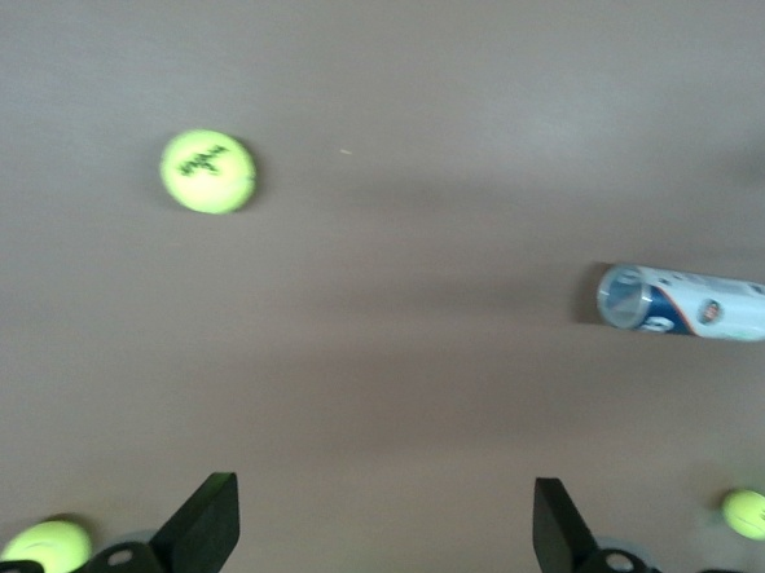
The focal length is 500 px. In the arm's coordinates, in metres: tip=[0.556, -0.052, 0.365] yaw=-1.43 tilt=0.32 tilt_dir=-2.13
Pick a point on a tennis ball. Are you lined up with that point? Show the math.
Tennis ball: pixel (209, 171)
Where the gripper would land: (316, 275)
Offset right in the image ~ -0.081 m
Offset up in the image ~ 0.104 m
Image right, in the arm's axes = (cos(yaw), sin(yaw)) = (cos(-1.43), sin(-1.43)) = (0.140, -0.990)
Image up, in the arm's axes = (-sin(yaw), cos(yaw)) = (0.990, 0.140)
Move = offset right * image right + offset up * image up = -0.081 * (0.140, -0.990) + 0.104 * (0.990, 0.140) = (0.092, 0.095) m
New position = tip + move = (0.556, -0.052) + (0.092, 0.095) = (0.648, 0.043) m
Distance to move = sqrt(0.092**2 + 0.095**2) = 0.132 m
Lined up (within 0.02 m)? 0.132 >= 0.02, so no
